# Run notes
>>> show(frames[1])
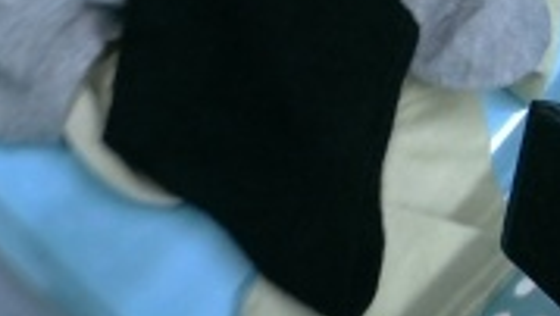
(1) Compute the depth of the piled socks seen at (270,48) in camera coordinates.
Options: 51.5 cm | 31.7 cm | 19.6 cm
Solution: 19.6 cm
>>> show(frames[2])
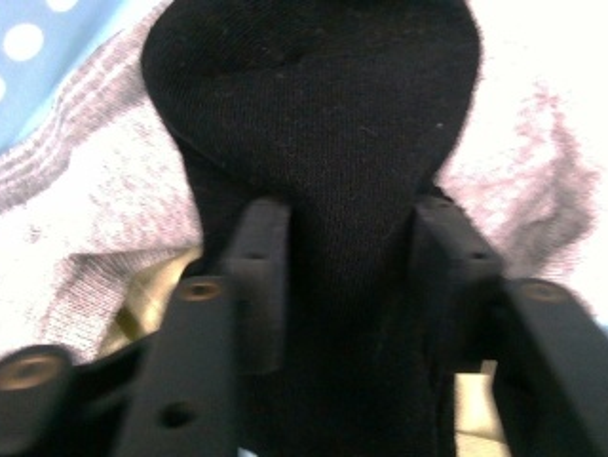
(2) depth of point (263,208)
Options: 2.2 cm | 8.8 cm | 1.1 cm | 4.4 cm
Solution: 8.8 cm
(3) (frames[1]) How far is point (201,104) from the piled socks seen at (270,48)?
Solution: 2.6 cm
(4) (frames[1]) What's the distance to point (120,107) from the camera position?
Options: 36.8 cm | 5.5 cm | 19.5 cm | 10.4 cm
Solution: 19.5 cm
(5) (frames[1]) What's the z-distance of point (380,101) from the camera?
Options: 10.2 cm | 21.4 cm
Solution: 21.4 cm
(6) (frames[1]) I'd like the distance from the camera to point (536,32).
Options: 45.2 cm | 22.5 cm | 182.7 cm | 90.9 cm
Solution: 22.5 cm
